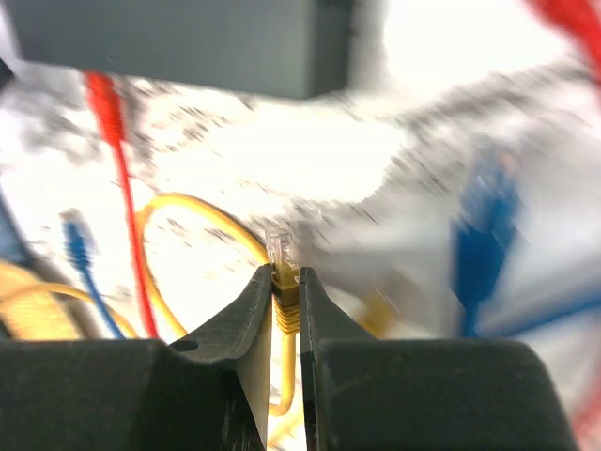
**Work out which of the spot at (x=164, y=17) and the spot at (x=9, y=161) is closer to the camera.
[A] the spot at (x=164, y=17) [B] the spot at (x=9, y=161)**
A

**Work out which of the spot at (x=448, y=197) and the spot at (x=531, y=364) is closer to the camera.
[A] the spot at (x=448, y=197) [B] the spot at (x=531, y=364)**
B

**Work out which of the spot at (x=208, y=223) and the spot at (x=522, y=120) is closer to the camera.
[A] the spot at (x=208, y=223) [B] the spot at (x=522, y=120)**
B

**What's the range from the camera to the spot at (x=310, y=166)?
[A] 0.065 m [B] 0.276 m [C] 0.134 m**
C

